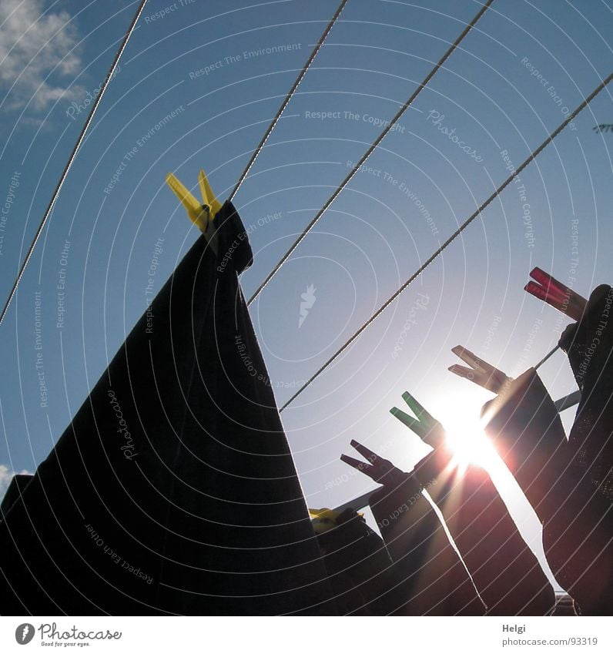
Q: What is the direct line distance between the yellow clothespin at x=197, y=207 and the red clothespin at x=375, y=467 in millimeters?
A: 286 mm.
Q: In terms of distance to the camera, which is greater: the red clothespin at x=375, y=467 or the yellow clothespin at x=197, y=207?
A: The red clothespin.
Q: Range to the point at x=250, y=532 in millimeters?
A: 495 mm.
Q: In this picture, how far from the camera is the pink clothespin at x=556, y=294 in millimeters?
A: 581 mm.
Q: what depth is the point at x=199, y=464 at
(in millimeters)
A: 516 mm.
Q: depth of the point at x=224, y=221
(in millimeters)
A: 570 mm.
Q: Find the distance between the point at x=540, y=446 and the camera. (in millimeters)
A: 593 mm.
